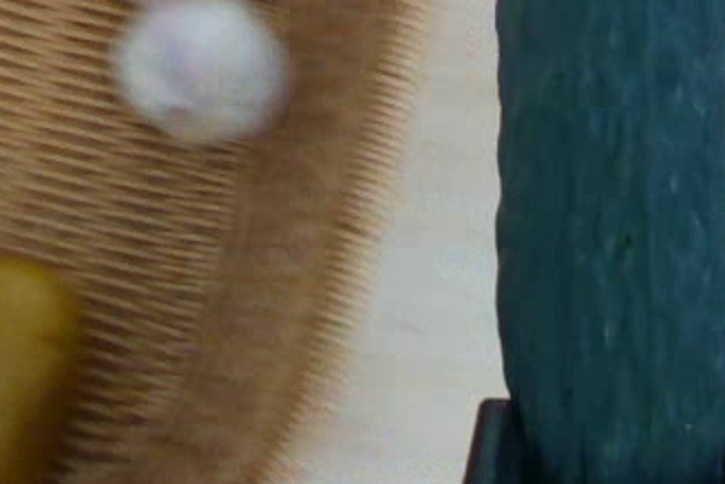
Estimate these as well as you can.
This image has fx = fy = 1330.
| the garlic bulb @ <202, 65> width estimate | 0.05 m. |
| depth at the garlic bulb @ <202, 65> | 0.39 m. |
